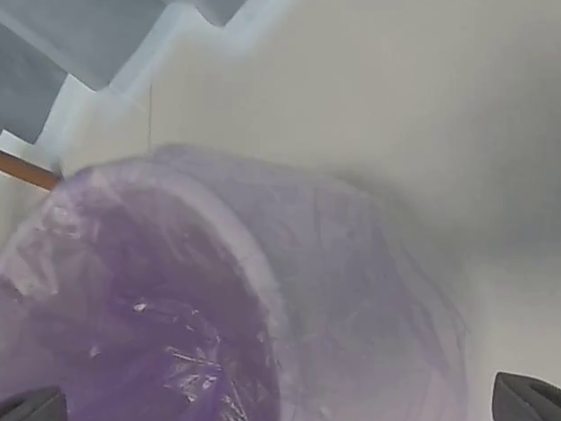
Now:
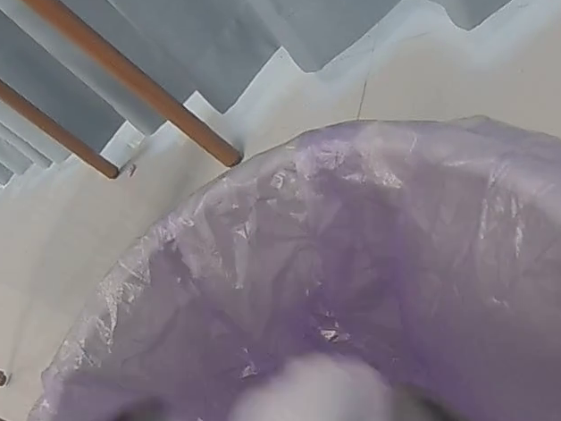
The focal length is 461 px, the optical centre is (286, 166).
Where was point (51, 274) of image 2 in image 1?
out of view
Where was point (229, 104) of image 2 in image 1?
[37, 133]
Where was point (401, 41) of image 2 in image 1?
[174, 42]
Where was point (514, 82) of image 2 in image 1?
[267, 62]
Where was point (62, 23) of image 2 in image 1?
out of view
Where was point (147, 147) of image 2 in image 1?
out of view
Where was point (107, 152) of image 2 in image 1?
out of view
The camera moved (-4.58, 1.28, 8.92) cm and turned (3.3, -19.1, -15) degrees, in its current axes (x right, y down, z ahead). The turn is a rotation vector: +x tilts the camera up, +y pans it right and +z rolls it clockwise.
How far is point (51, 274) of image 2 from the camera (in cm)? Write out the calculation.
Same point in image 1: out of view, so can't triangulate
Estimated depth ≈ 78.7 cm
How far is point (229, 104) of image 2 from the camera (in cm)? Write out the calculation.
Same point in image 1: (37, 133)
Lens distortion: too large to triangulate
Estimated depth ≈ 66.9 cm
